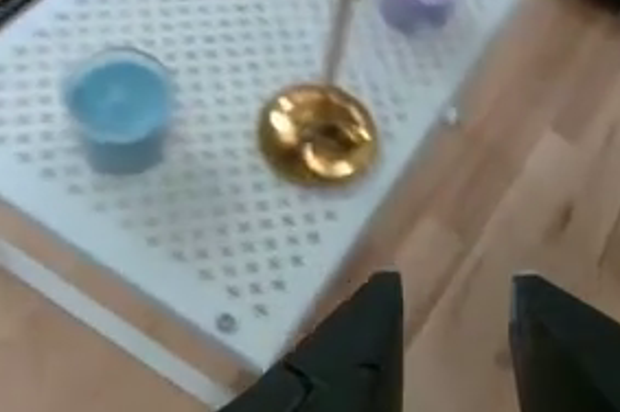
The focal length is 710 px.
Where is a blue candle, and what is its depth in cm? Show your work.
Location: (119, 79)
Edges: (101, 52), (149, 168)
Apparent span = √((149 - 101)² + (168 - 52)²) = 126 px
True span ≈ 6.2 cm
Distance from the camera = focal length · true span / apparent span = 710 · 6.2 / 126 = 34.9 cm
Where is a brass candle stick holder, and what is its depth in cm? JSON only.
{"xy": [314, 119], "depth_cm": 39.7}
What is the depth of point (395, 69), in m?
0.439
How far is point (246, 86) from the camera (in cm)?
41.0
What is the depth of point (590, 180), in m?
0.626
